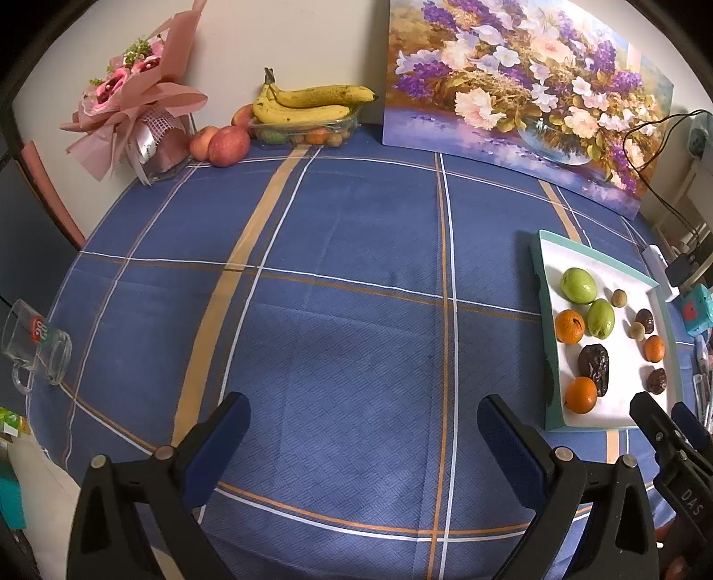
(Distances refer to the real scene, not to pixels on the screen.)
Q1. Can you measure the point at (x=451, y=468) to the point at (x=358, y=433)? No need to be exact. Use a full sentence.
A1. Measured in 3D, the distance from the point at (x=451, y=468) to the point at (x=358, y=433) is 0.08 m.

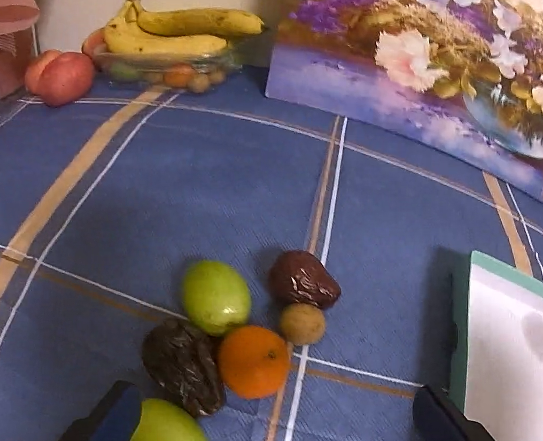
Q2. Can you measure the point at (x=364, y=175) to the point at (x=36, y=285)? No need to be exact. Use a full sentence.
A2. Measured in 3D, the distance from the point at (x=364, y=175) to the point at (x=36, y=285) is 0.29 m.

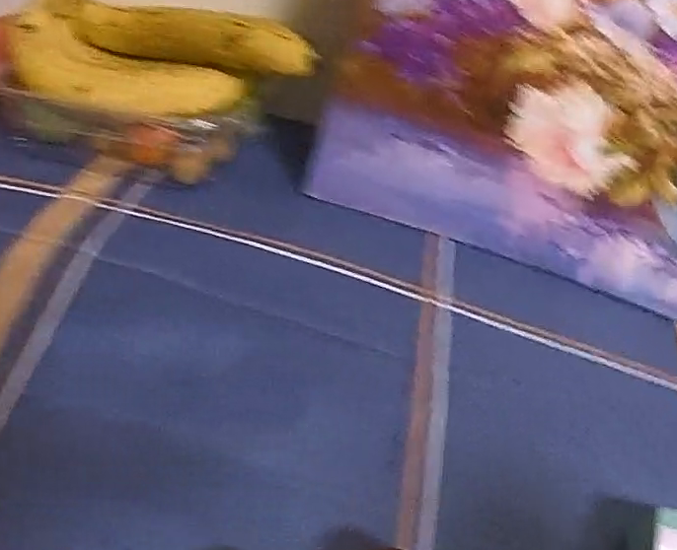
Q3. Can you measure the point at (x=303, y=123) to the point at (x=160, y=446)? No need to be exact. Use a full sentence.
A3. Measured in 3D, the distance from the point at (x=303, y=123) to the point at (x=160, y=446) is 0.31 m.

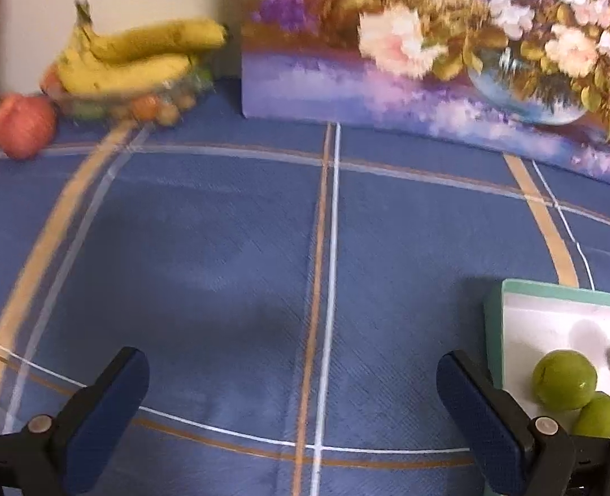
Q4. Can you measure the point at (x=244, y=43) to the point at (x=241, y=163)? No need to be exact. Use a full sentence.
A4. Measured in 3D, the distance from the point at (x=244, y=43) to the point at (x=241, y=163) is 0.12 m.

